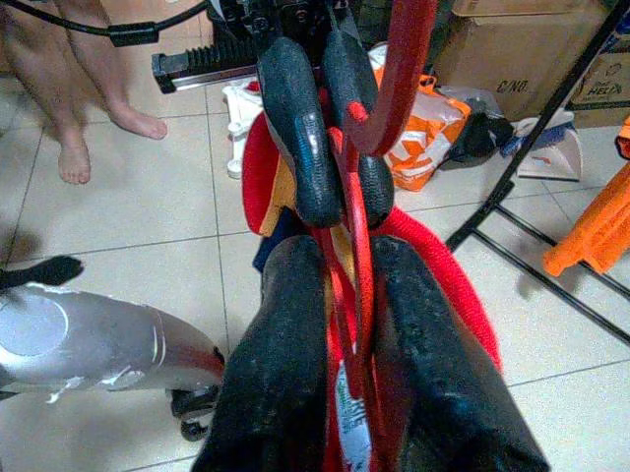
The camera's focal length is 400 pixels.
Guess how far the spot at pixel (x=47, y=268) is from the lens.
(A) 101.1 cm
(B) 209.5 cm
(A) 101.1 cm
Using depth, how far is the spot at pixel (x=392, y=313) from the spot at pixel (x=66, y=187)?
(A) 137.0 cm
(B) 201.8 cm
(A) 137.0 cm
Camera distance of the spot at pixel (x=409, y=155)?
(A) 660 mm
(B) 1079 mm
(B) 1079 mm
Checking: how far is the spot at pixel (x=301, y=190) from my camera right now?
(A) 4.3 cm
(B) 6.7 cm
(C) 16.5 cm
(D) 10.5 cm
(D) 10.5 cm
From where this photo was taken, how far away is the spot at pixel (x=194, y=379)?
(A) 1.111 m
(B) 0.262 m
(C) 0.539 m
(C) 0.539 m
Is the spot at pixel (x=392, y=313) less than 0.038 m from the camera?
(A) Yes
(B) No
(B) No
